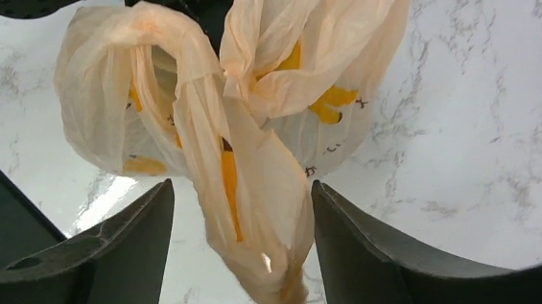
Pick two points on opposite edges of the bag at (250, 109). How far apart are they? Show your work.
Actual size ≈ 21.1 cm
Edge pixels: (63, 43), (355, 147)
Size in the image = sqrt((355 - 63)^2 + (147 - 43)^2) = 310 px
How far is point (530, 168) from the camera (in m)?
0.42
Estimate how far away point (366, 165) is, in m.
0.42
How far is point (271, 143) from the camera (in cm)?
15.9
